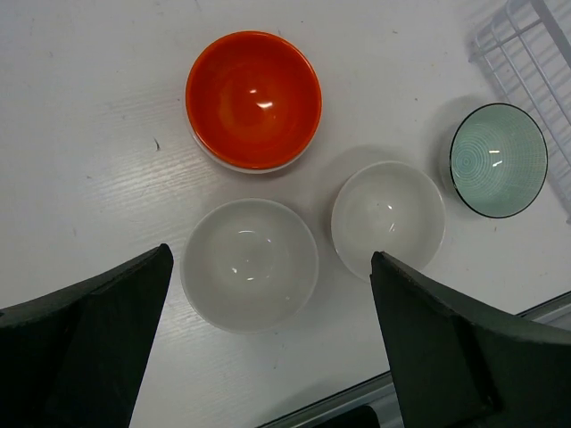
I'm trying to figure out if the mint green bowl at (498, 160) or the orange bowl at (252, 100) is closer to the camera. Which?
orange bowl
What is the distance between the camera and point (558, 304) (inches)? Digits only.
17
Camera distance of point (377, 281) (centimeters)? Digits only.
14
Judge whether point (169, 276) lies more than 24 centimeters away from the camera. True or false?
false
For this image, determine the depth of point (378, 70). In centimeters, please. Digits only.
37
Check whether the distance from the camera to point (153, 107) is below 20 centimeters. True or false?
false
